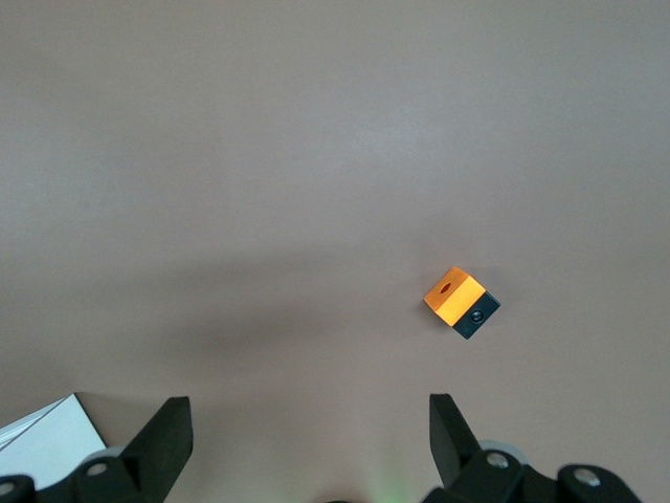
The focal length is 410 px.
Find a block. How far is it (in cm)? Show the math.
Position in the image: (456, 299)
Endpoints: (439, 281), (483, 322)
Span in pixels = sqrt((483 - 439)^2 + (322 - 281)^2) = 60 px
True span ≈ 8.7 cm
Depth = focal length * true span / span in pixels = 410 * 8.7 / 60 = 59.4 cm
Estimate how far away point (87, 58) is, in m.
0.573
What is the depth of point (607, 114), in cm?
60.1
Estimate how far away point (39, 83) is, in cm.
57.6
